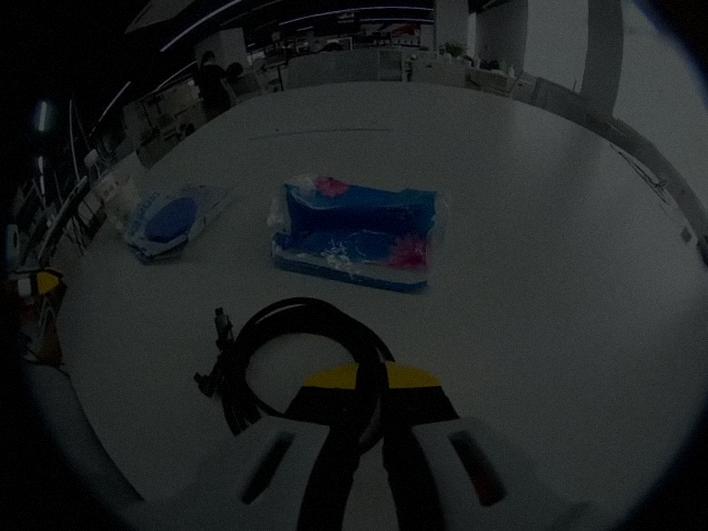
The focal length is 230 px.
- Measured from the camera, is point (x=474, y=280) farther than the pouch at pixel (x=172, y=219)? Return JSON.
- {"answer": false}
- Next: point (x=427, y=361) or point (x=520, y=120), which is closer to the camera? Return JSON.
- {"answer": "point (x=427, y=361)"}
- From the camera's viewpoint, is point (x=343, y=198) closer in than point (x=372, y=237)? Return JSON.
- {"answer": false}
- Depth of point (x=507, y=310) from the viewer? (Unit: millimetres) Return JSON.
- {"answer_mm": 151}
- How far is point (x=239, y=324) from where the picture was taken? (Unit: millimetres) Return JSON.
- {"answer_mm": 157}
